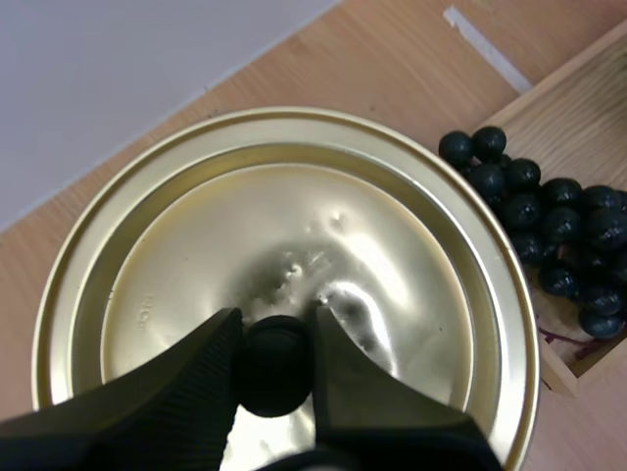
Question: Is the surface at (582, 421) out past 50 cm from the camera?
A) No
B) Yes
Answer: A

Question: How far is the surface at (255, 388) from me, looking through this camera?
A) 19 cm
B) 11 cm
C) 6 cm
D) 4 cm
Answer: B

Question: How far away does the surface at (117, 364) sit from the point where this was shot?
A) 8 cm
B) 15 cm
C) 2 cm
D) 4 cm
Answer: B

